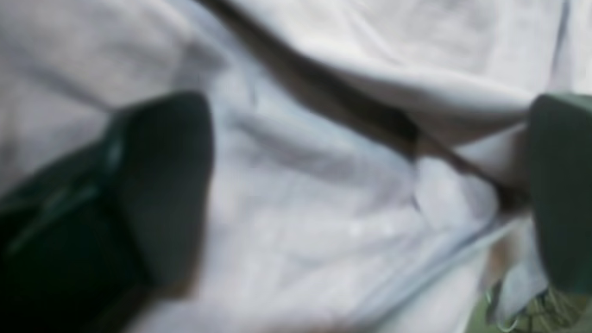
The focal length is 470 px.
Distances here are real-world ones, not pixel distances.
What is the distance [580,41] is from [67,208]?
0.248m

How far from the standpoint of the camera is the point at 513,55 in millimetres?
162

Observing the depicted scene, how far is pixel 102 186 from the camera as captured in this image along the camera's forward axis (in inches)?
2.97

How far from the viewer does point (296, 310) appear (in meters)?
0.124

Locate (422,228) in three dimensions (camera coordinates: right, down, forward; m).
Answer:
(0.041, 0.020, 0.147)

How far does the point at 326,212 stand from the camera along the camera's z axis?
0.137m

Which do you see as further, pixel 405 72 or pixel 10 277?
pixel 405 72

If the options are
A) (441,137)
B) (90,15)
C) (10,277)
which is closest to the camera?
(10,277)

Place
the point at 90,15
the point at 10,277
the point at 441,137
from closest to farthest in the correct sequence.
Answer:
the point at 10,277
the point at 90,15
the point at 441,137

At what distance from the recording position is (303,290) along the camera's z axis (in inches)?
5.02

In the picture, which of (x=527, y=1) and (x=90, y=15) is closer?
(x=90, y=15)

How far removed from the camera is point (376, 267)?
133 millimetres

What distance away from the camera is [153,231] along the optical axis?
0.086 metres

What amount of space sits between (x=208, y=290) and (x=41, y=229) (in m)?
0.056

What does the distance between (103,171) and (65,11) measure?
4.0 cm

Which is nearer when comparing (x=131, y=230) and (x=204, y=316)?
(x=131, y=230)

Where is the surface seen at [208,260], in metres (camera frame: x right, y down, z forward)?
(-0.021, 0.023, 0.121)

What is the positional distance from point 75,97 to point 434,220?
0.105m

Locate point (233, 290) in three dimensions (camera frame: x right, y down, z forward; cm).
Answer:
(-1.5, 3.1, 12.2)

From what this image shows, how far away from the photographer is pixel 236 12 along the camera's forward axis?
0.382ft

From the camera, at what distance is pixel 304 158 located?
13.4 centimetres

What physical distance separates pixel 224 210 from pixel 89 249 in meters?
0.049

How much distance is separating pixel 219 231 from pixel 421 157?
0.233 ft
